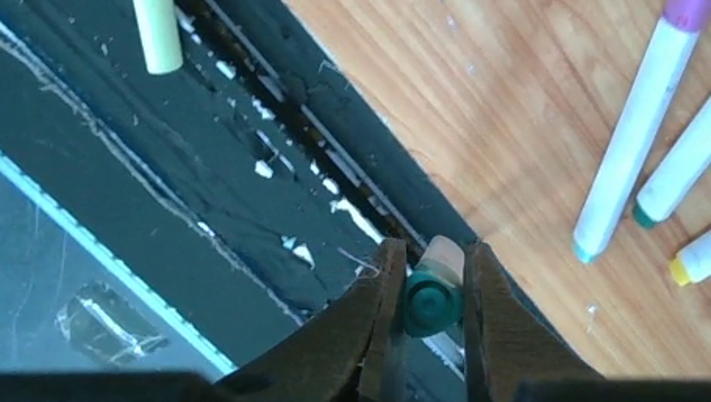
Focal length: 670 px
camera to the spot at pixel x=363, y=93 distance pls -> around 23.8 centimeters
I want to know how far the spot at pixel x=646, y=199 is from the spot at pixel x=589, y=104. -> around 3.8 centimeters
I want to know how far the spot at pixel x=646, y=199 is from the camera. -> around 21.4 centimeters
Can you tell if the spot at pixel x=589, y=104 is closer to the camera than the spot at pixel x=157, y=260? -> yes
